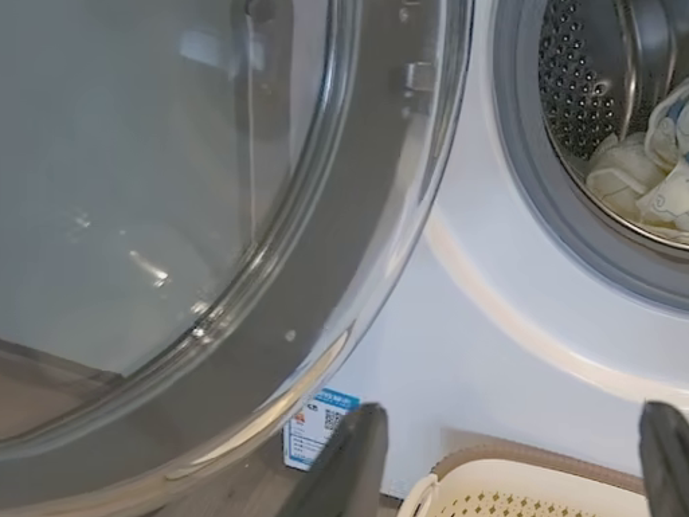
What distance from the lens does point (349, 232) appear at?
1.101ft

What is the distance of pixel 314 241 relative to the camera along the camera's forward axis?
1.135 feet

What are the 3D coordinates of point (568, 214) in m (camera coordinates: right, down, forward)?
(0.151, -0.031, 0.437)

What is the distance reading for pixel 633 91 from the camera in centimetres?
71.2

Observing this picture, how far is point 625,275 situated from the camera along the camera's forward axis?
440 millimetres

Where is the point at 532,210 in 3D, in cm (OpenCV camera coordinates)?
(12.8, -3.4, 44.5)

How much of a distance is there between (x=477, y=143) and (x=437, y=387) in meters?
0.21

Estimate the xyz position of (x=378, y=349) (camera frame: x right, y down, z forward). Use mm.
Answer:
(27, 76, 546)

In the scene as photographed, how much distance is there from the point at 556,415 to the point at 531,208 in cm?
17.9

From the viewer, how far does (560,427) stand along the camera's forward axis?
1.673 ft

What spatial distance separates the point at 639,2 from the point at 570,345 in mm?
420

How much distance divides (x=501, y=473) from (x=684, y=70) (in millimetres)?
491

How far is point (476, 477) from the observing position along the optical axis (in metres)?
0.54

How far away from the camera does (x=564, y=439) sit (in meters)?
0.51

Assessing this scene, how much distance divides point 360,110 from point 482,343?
0.23m

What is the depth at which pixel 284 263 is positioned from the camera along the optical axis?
1.148 feet

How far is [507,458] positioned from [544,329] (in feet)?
0.41

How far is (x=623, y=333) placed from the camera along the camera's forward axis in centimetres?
46.2
